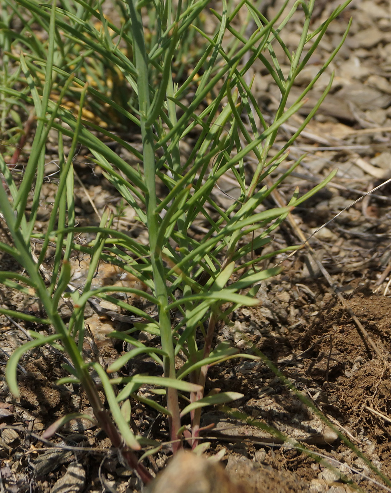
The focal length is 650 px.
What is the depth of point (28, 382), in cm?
33.1
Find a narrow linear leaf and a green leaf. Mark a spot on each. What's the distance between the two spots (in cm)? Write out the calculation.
Narrow linear leaf: at (212, 401), depth ~ 27.6 cm
Green leaf: at (116, 408), depth ~ 23.8 cm
Offset in the image plane ~ 3.7 cm
Depth offset = 27.6 - 23.8 = 3.8 cm
Distance = sqrt(offset in the image plane**2 + depth offset**2) = sqrt(3.7**2 + 3.8**2) = 5.3 cm
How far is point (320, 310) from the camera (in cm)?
38.9
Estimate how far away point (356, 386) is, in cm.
33.8
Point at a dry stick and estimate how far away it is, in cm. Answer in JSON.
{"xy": [321, 267], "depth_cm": 40.4}
